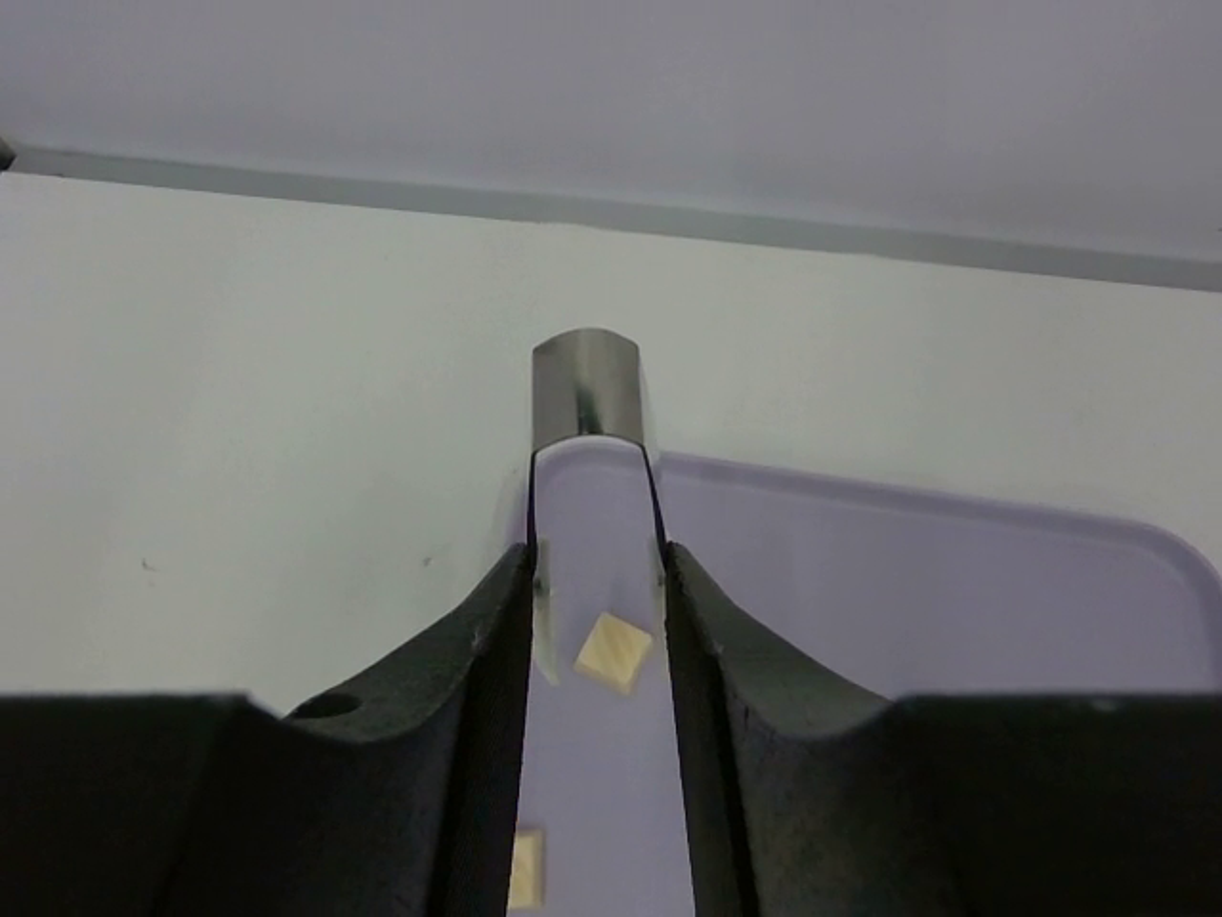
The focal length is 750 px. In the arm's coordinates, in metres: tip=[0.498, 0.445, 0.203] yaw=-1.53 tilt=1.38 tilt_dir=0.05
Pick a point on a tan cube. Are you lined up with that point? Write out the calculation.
Tan cube: at (613, 654)
Spot straight below the gripper: (613, 723)
Error right in the image ≈ 0.001 m
Error up in the image ≈ 0.026 m
Image right, in the arm's axes = (cos(yaw), sin(yaw)) = (cos(-1.53), sin(-1.53)) = (0.041, -0.999)
Image up, in the arm's axes = (-sin(yaw), cos(yaw)) = (0.999, 0.041)
Move = error right · image right + error up · image up = 0.001 · (0.041, -0.999) + 0.026 · (0.999, 0.041) = (0.026, 0.000) m
Target = tip + move = (0.498, 0.445) + (0.026, 0.000) = (0.524, 0.445) m
Length of the move = √(0.026² + 0.000²) = 0.026 m
Lined up (within 0.02 m)? 0.026 ≥ 0.02, so no
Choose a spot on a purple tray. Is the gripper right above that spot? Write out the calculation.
Purple tray: at (909, 591)
Spot straight below the gripper: (613, 723)
Error right in the image ≈ 0.130 m
Error up in the image ≈ 0.054 m
Image right, in the arm's axes = (cos(yaw), sin(yaw)) = (cos(-1.53), sin(-1.53)) = (0.041, -0.999)
Image up, in the arm's axes = (-sin(yaw), cos(yaw)) = (0.999, 0.041)
Move = error right · image right + error up · image up = 0.130 · (0.041, -0.999) + 0.054 · (0.999, 0.041) = (0.059, -0.128) m
Target = tip + move = (0.498, 0.445) + (0.059, -0.128) = (0.557, 0.317) m
Length of the move = √(0.059² + (-0.128)²) = 0.141 m
Lined up (within 0.02 m)? 0.141 ≥ 0.02, so no
